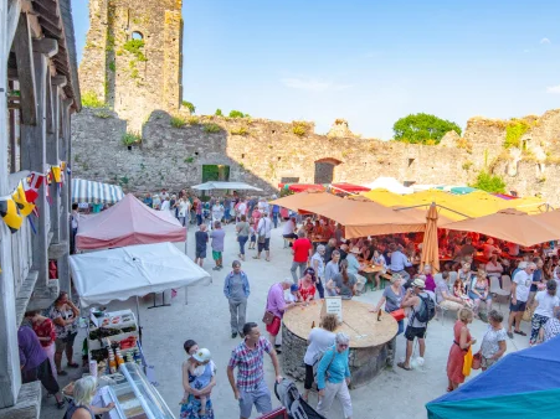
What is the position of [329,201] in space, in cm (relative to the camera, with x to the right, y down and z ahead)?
(140, -23, 1142)

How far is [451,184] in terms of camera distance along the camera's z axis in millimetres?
25160

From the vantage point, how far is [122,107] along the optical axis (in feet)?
74.5

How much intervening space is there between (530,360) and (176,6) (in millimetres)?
25154

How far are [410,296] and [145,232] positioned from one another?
500 cm

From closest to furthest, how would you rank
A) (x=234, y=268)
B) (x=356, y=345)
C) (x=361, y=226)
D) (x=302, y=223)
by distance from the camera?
(x=356, y=345)
(x=234, y=268)
(x=361, y=226)
(x=302, y=223)

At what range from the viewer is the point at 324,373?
15.8ft

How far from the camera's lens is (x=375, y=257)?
10212 millimetres

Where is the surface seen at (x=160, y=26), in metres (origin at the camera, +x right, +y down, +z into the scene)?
(-6.46, -10.06, 23.24)

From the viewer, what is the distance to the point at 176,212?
53.1ft

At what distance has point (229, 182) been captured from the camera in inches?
734

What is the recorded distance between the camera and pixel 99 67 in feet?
69.6

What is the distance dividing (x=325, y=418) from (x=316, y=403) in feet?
2.34

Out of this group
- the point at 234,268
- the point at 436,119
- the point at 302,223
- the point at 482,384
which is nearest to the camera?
the point at 482,384

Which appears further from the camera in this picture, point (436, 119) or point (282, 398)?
point (436, 119)

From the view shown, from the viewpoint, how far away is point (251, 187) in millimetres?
18122

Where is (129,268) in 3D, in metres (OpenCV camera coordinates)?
(-2.27, 0.89, 6.63)

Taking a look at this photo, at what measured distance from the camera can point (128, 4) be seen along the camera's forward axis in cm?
2246

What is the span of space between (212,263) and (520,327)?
7.71m

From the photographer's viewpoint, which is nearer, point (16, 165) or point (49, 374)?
point (49, 374)

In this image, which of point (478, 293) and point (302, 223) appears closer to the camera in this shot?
point (478, 293)

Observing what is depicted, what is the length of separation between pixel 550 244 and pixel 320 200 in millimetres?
8342

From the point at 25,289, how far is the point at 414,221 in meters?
7.80
